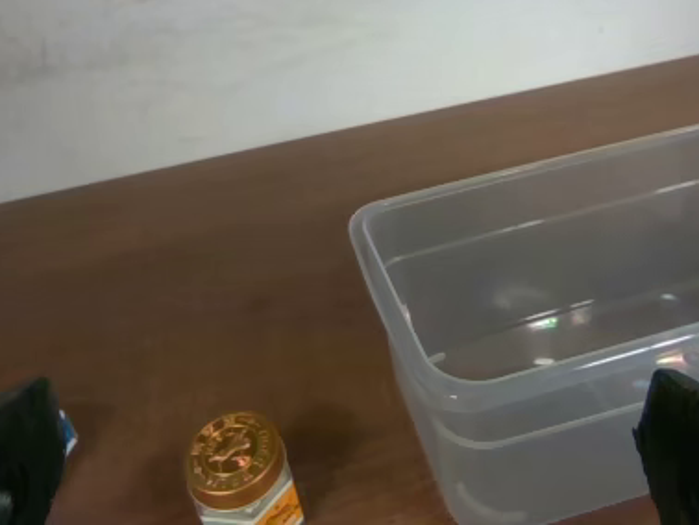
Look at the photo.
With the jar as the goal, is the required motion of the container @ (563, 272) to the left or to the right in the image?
left

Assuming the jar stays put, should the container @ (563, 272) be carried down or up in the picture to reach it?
down

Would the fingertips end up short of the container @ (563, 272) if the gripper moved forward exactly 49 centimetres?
no

